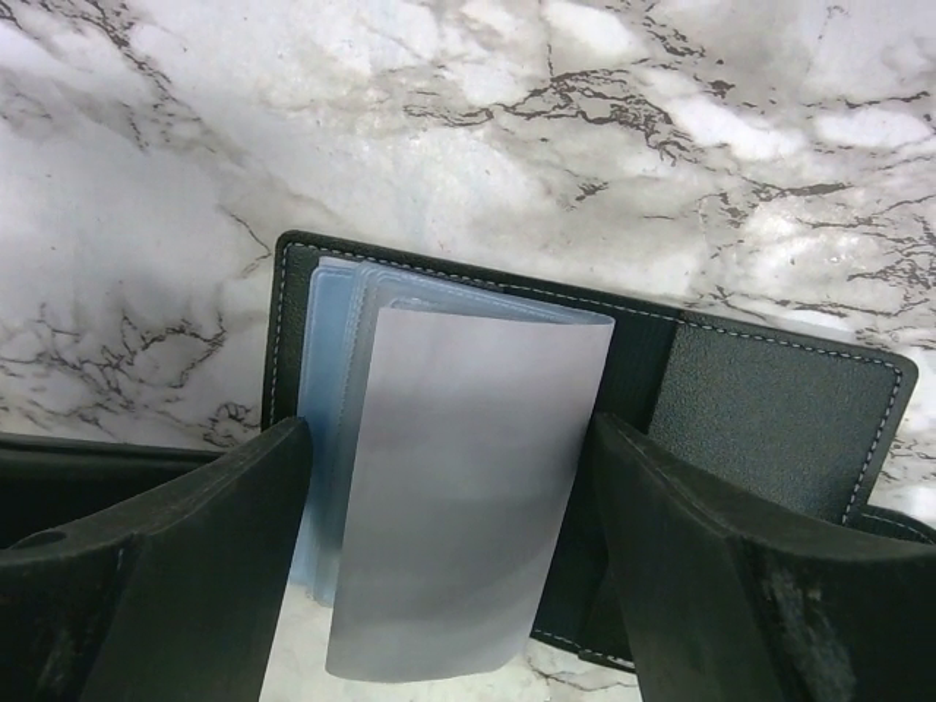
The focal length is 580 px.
(1) are your jaws right of the card holder @ (733, 395)?
Solution: no
(2) With respect to the grey card @ (478, 402), is the card holder @ (733, 395) on the right or the left as seen in the photo?
Solution: right
